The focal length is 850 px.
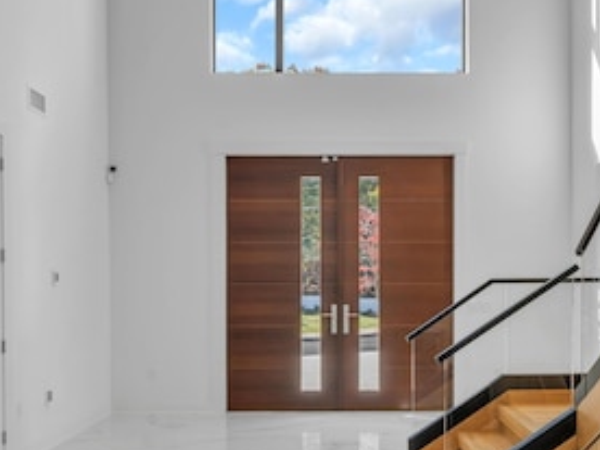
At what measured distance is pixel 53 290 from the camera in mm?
6878

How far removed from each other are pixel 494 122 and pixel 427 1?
4.76 feet

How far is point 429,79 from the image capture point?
8565 mm

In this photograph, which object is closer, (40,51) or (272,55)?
(40,51)

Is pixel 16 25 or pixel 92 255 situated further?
pixel 92 255

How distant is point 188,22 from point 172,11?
0.61 ft

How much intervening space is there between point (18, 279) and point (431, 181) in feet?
13.8

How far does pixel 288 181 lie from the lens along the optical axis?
863 centimetres

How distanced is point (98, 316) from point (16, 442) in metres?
2.13

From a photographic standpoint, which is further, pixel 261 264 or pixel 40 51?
pixel 261 264

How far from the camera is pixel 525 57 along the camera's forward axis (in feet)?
27.9

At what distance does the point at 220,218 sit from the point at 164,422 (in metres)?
2.07

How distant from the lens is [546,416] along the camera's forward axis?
15.5ft

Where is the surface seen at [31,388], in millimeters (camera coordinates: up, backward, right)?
(-1227, -6372, -2006)

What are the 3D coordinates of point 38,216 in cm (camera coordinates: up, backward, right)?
(6, -663, -201)

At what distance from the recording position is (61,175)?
719cm

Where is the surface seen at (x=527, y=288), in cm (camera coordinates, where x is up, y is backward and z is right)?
(-47, -623, 170)

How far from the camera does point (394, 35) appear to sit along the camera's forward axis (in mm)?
8754

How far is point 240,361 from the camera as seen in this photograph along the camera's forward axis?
8505 millimetres

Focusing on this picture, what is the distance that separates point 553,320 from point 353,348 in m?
4.03

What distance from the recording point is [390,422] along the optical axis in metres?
7.84
